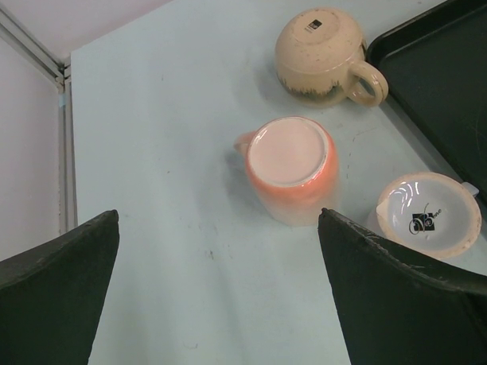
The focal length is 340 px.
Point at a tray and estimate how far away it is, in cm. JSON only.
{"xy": [466, 60], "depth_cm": 38.2}
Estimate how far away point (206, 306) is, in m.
0.360
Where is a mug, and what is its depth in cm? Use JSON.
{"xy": [288, 150], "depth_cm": 30.6}
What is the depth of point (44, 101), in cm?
61.6
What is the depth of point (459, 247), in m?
0.227
